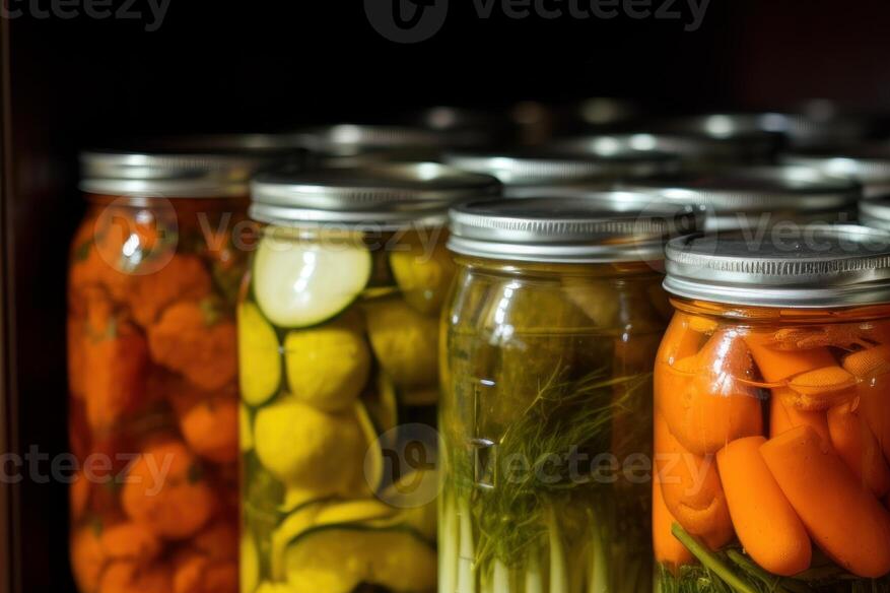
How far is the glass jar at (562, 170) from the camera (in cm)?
127.5
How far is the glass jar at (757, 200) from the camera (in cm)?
121.3
